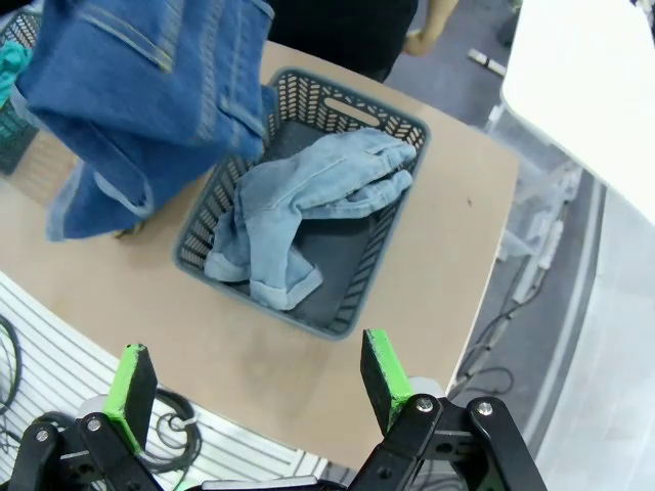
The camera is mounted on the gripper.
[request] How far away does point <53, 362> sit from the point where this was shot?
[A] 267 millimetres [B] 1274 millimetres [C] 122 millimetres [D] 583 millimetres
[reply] D
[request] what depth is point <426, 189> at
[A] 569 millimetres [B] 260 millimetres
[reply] A
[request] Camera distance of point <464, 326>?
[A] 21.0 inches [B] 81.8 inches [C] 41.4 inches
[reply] A
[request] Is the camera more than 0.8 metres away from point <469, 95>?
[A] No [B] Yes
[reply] B
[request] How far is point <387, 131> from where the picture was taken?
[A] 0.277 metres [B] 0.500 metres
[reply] B
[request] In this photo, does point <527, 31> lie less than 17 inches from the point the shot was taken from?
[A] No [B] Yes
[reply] A
